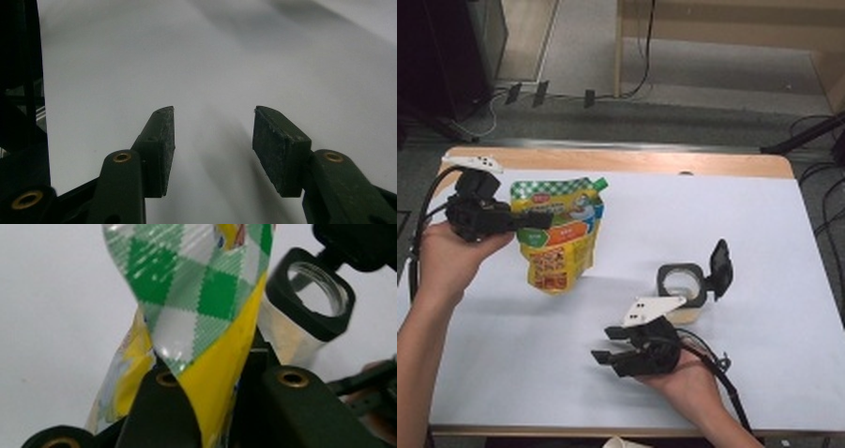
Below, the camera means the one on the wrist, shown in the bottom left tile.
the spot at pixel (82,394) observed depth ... 10 inches
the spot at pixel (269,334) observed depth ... 13 inches
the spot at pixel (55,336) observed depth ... 11 inches
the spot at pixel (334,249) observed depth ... 13 inches
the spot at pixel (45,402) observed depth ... 10 inches
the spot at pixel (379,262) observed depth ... 13 inches
